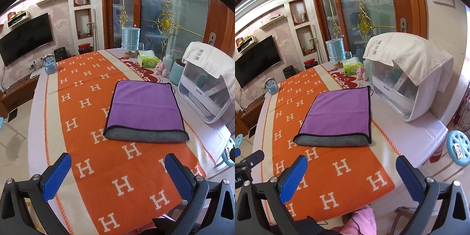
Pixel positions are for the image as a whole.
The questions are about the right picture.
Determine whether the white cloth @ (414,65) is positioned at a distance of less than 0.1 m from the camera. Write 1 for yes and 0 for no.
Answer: 0
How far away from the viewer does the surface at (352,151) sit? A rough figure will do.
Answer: 0.34 m
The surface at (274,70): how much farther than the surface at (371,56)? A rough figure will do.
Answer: 1.35 m
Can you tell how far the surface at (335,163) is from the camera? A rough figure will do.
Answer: 0.32 m
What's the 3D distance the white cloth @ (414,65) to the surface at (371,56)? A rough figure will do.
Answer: 0.19 m
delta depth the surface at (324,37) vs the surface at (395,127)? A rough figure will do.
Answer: 0.96 m
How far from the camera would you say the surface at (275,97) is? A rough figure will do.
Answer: 0.73 m
